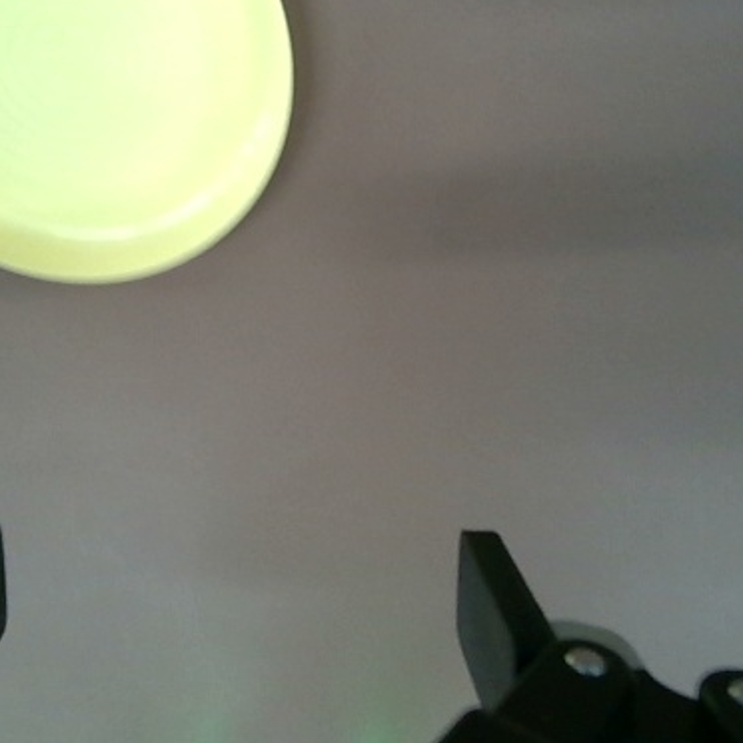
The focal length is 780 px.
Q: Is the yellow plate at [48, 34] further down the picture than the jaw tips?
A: No
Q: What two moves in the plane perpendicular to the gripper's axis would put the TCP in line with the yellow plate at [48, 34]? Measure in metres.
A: 0.082 m to the left, 0.134 m up
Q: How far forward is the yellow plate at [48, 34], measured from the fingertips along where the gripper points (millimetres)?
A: Approx. 153 mm
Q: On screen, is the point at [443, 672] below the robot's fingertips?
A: Yes
